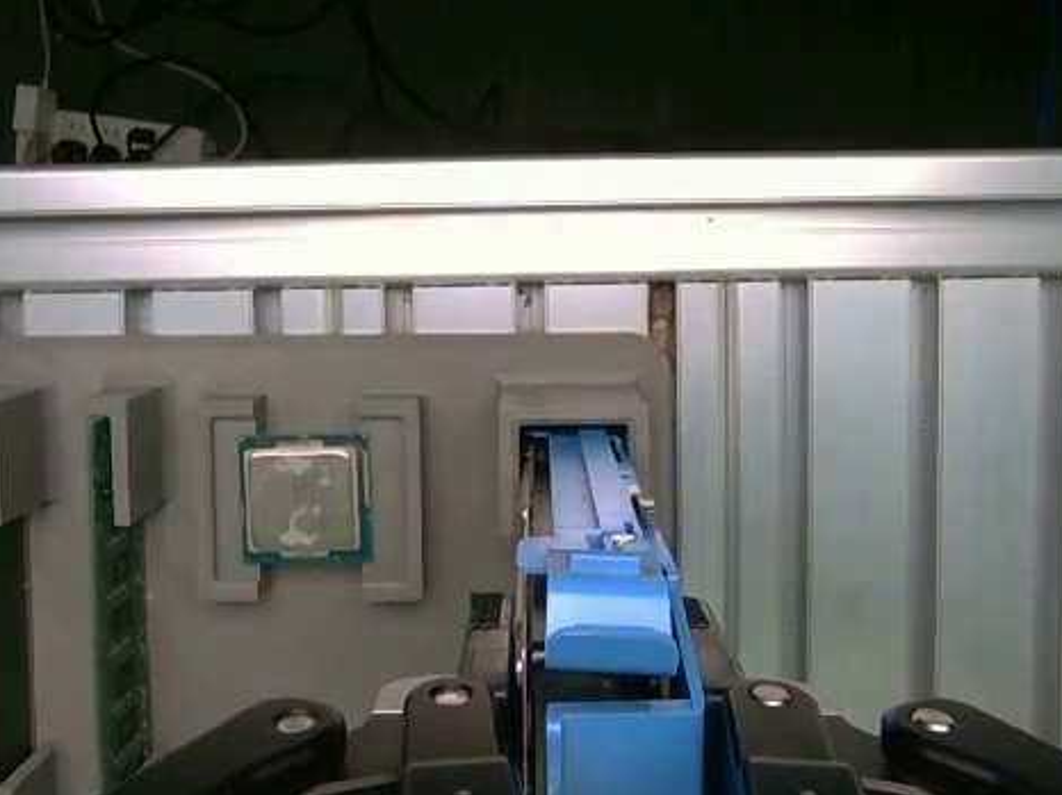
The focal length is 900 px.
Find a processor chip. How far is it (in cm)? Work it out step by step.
Location: (299, 502)
Opposite edges: (243, 501), (370, 497)
Apparent size = √((370 - 243)² + (501 - 497)²) = 127 px
True size ≈ 3.6 cm
Distance = focal length · true size / apparent size = 900 · 3.6 / 127 = 25.5 cm
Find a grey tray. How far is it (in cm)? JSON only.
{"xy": [456, 411], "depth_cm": 26.7}
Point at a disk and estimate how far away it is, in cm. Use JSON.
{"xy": [591, 522], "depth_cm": 16.0}
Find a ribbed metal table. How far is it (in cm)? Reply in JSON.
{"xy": [956, 479], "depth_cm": 27.9}
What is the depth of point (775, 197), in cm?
27.4
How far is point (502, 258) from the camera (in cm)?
27.6
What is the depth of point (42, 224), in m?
0.28
